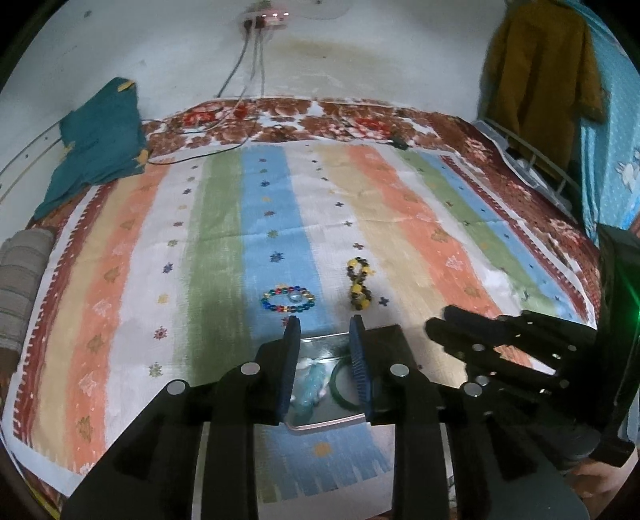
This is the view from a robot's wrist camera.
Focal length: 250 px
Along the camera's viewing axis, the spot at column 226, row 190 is fifty-one centimetres out.
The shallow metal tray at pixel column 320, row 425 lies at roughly eighteen centimetres from the camera.
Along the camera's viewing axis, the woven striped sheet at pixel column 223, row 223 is forty-four centimetres out.
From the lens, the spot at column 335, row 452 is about twenty-one centimetres away.
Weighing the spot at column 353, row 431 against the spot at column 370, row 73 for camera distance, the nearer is the spot at column 353, row 431.
